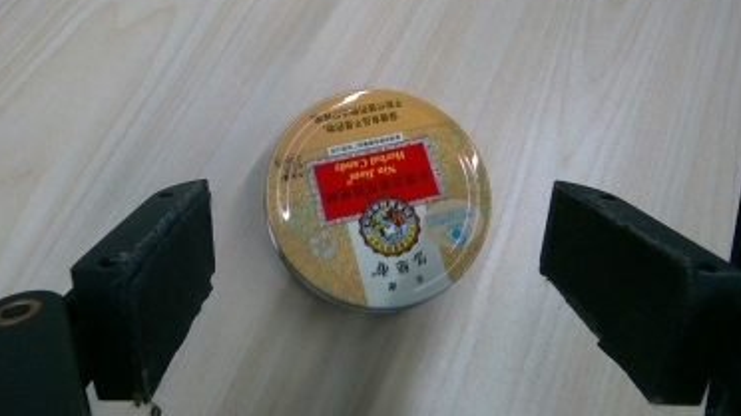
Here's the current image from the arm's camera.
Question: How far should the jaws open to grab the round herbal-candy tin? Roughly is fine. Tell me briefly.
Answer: Roughly 7 cm.

